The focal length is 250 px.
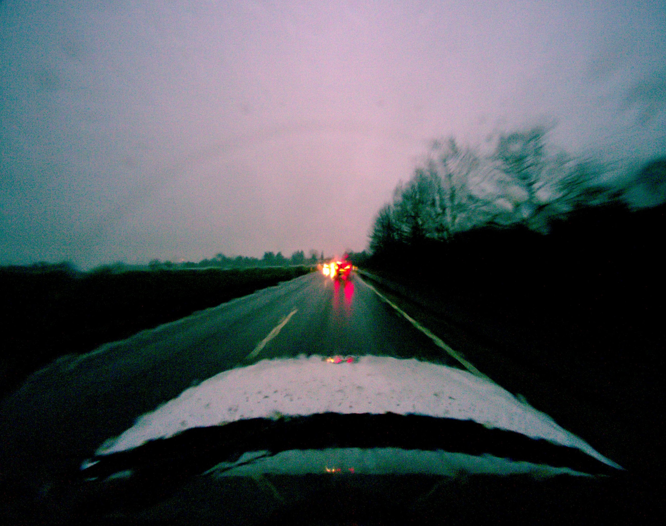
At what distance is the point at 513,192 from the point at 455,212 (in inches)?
314

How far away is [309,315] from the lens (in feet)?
23.2

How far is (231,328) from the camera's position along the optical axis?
6.17 m

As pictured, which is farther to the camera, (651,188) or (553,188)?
(553,188)

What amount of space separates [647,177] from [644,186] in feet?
1.67

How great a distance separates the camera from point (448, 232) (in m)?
19.2

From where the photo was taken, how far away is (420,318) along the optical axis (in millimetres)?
7247

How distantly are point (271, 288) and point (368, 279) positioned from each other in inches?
398

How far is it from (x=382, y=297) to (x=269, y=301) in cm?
488

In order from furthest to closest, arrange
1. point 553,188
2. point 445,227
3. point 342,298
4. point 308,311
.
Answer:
point 342,298
point 445,227
point 553,188
point 308,311

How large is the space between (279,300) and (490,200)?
15163 millimetres

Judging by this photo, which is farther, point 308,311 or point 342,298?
point 342,298

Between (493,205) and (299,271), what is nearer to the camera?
(493,205)

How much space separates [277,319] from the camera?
671 cm

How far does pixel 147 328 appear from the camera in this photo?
6686 millimetres

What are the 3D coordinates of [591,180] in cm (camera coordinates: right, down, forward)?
(1189, -375, 1168)

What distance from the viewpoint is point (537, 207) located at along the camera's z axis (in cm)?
1146

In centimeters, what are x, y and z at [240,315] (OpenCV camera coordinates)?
(-300, 164, 773)

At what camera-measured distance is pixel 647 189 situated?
27.3ft

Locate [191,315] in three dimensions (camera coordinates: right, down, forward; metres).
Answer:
(-4.81, 1.75, 8.18)

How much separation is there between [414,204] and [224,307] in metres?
18.1

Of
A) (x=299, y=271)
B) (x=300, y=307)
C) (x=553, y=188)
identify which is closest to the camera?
(x=300, y=307)

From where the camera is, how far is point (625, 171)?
331 inches
